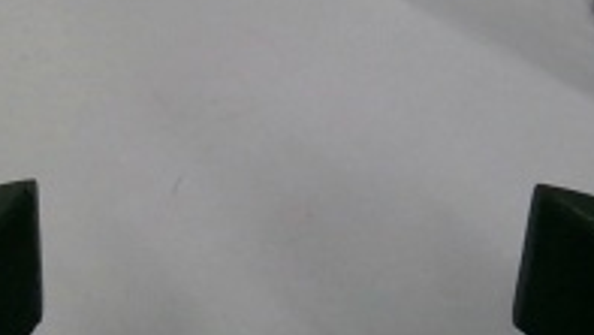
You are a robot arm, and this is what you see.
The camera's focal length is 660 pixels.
- camera depth of pixel (580, 239): 88 mm
- range to pixel (40, 34): 200 mm
- depth reading for pixel (182, 297): 142 mm
- camera-to-pixel (336, 79) distance: 187 mm
- dist pixel (188, 233) to pixel (242, 173): 22 mm
- pixel (336, 79) to pixel (40, 34) straight line: 95 mm
